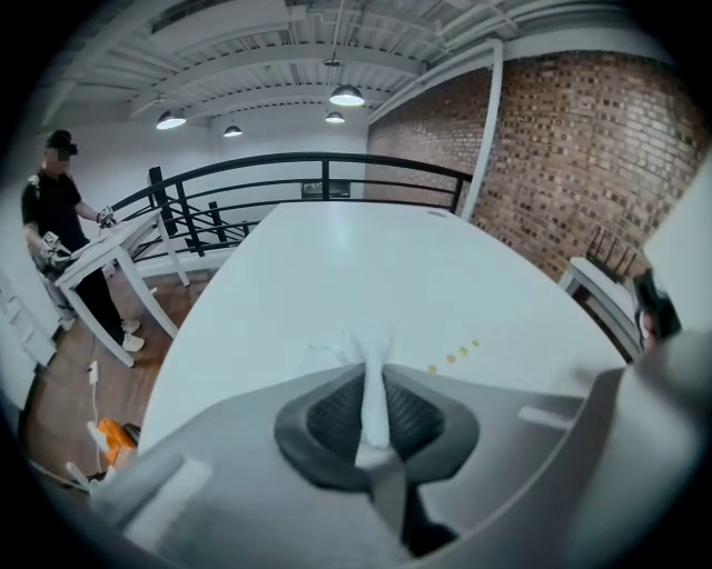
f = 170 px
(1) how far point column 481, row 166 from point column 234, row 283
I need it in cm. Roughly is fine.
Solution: About 202 centimeters apart.
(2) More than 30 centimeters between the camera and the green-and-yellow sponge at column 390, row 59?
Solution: There isn't a green-and-yellow sponge in this view.
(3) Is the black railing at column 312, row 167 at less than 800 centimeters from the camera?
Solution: yes
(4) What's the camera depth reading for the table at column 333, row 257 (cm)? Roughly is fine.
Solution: It's about 24 centimeters away.
